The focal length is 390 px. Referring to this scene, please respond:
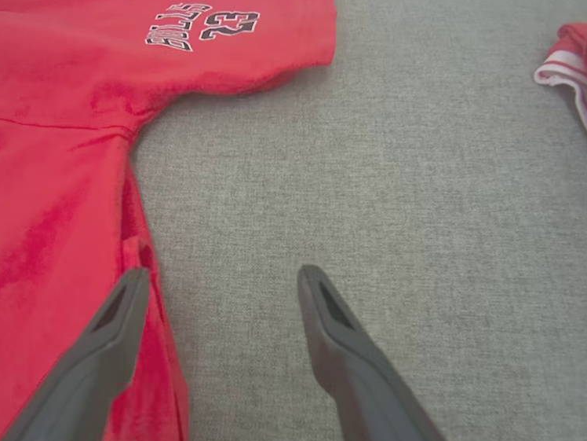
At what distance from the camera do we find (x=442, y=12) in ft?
0.831

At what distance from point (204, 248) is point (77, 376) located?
9.6 centimetres

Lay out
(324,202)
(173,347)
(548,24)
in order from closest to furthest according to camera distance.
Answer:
1. (173,347)
2. (324,202)
3. (548,24)

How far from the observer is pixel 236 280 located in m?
0.154

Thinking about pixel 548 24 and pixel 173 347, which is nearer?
pixel 173 347

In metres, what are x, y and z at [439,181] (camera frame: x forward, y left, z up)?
(0.184, -0.064, 0.017)

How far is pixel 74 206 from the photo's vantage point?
0.167m

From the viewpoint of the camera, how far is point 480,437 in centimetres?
13.4

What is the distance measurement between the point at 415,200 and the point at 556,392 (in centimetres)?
8.9

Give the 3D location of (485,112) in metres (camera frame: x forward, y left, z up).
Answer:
(0.208, -0.092, 0.052)

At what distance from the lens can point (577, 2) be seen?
0.884 feet

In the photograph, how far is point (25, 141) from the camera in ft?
0.609

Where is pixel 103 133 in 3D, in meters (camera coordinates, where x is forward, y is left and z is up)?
(0.183, 0.093, 0.043)

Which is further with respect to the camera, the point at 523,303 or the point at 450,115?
the point at 450,115

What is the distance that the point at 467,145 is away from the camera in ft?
0.642

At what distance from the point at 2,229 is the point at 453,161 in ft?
0.686

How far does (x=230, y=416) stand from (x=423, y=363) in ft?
0.243

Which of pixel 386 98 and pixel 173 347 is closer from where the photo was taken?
pixel 173 347

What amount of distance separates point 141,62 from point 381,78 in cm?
12.2

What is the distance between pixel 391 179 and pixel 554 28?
155mm

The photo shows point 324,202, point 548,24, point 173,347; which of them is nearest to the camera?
point 173,347

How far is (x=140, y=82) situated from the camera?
18.4 centimetres

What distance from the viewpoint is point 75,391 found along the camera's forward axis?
62 mm
